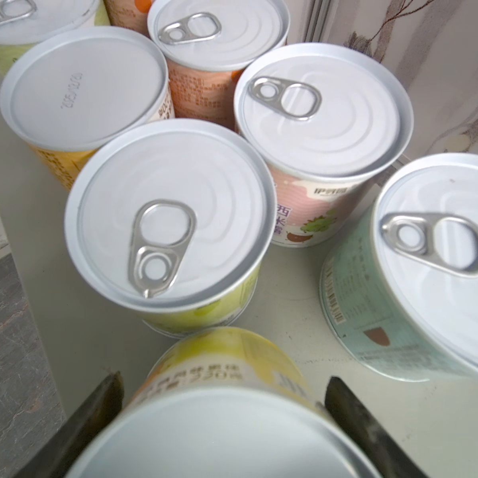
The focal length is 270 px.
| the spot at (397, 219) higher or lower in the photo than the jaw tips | higher |
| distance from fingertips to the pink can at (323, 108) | 11.4 cm |
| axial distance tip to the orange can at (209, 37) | 10.2 cm |
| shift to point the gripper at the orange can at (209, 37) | 0.4 cm left / 11.1 cm up |
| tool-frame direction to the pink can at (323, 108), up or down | up |
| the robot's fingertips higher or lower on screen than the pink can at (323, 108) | lower |
